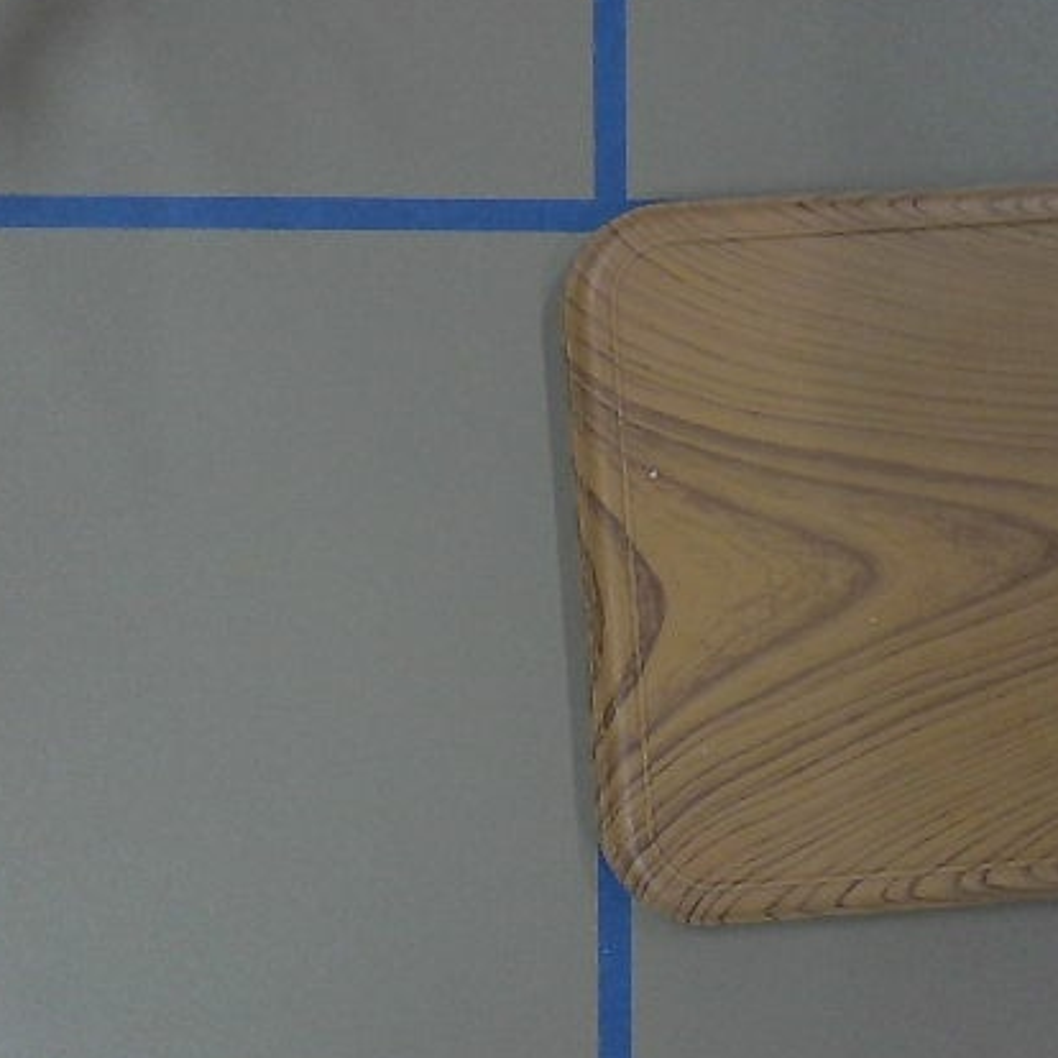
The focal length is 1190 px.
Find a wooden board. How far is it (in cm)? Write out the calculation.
Pixel: (946, 468)
Edge pixels: (936, 196), (973, 901)
Size in the image = sqrt((973 - 936)^2 + (901 - 196)^2) = 706 px
Real size: about 21.1 cm
Depth = focal length * real size / size in the image = 1190 * 21.1 / 706 = 35.6 cm
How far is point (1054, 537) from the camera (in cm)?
35.7
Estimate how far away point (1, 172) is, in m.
0.360
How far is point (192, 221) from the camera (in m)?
0.362
